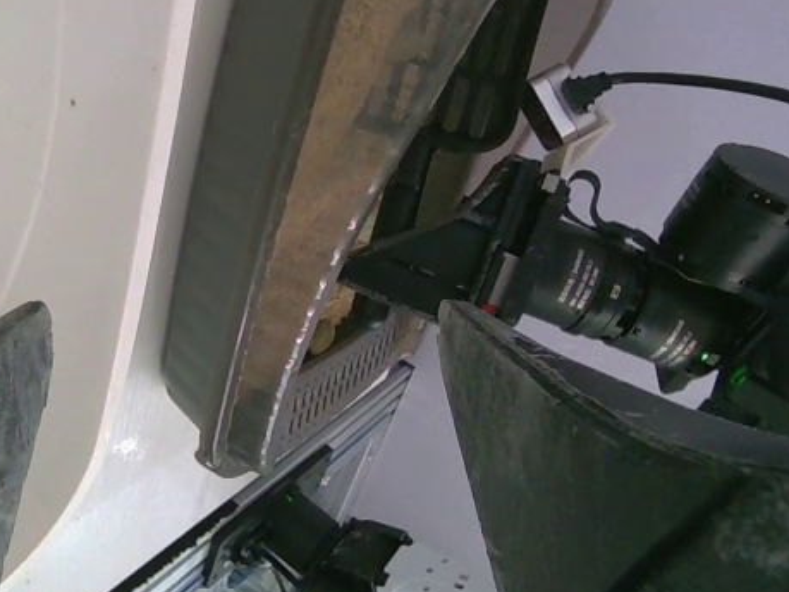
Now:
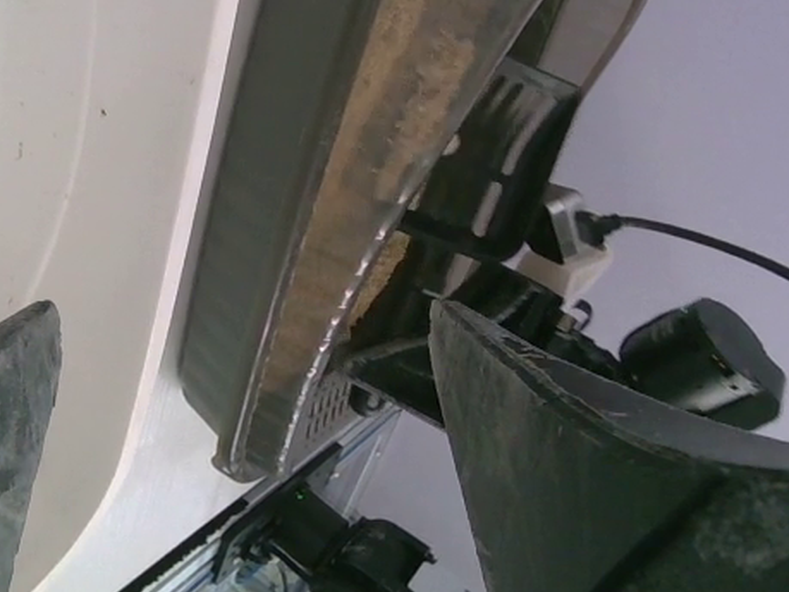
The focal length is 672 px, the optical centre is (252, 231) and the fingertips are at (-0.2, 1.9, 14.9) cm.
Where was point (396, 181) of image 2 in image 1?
[367, 172]
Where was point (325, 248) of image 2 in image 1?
[299, 240]
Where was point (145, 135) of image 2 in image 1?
[112, 123]
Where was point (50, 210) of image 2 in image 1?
[25, 202]
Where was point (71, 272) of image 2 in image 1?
[47, 264]
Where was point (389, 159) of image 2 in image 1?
[359, 151]
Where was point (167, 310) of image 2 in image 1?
[136, 305]
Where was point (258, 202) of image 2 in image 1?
[233, 194]
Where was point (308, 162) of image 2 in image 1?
[280, 155]
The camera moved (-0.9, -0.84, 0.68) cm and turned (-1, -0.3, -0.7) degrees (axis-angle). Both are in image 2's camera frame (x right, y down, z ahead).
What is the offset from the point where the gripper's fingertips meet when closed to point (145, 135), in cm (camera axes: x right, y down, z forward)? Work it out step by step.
Match in image 1: (112, 123)
Lens distortion: small
Without the rotation = (112, 123) rotated by (1, 0.3, 0.7) degrees = (117, 109)
Disparity in x = 117 - 145 = -28 px
Pixels from centre = 117 - 252 = -135 px
Depth = (focal length × move right - pixels from centre × move ahead) / disparity = (672 × (-0.9) - (-135) × 0.68) / (-28) = (-604.8 - (-91.8)) / (-28) = -513 / (-28) = 18.3 cm
Right of the camera = (x - centre x) × depth / focal length = (145 - 252) × 18.3 / 672 = -2.9 cm
Down from the camera = (y - centre y) × depth / focal length = (135 - 231) × 18.3 / 672 = -2.6 cm
From the fingertips = (right, down, depth) - fingertips = (-2.9, -2.6, 18.3) - (-0.2, 1.9, 14.9) = (-2.7, -4.5, 3.4) cm
Is that point where the fingertips would close? no
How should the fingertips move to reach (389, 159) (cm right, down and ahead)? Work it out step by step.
Match in image 1: (359, 151)
Lens distortion: small
Without the rotation = (359, 151) rotated by (1, 0.3, 0.7) degrees = (364, 140)
Disparity in x = 364 - 389 = -25 px
Pixels from centre = 364 - 252 = 112 px
Depth = (focal length × move right - pixels from centre × move ahead) / disparity = (672 × (-0.9) - 112 × 0.68) / (-25) = (-604.8 - 76.16) / (-25) = -680.96 / (-25) = 27.2 cm
Right of the camera = (x - centre x) × depth / focal length = (389 - 252) × 27.2 / 672 = 5.5 cm
Down from the camera = (y - centre y) × depth / focal length = (159 - 231) × 27.2 / 672 = -2.9 cm
From the fingertips = (right, down, depth) - fingertips = (5.5, -2.9, 27.2) - (-0.2, 1.9, 14.9) = (5.7, -4.8, 12.3) cm
Is that point where the fingertips would close? no
